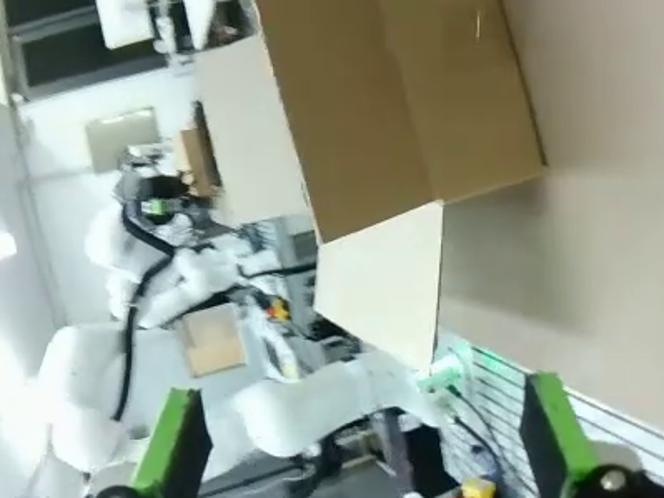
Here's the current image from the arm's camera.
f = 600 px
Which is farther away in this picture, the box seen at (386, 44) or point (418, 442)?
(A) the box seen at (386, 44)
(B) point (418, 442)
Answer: B
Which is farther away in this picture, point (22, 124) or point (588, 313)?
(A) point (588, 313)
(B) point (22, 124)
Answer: B
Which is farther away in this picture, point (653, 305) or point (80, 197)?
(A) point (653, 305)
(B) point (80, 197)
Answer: B
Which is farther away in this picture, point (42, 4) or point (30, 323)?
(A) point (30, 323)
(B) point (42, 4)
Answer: B
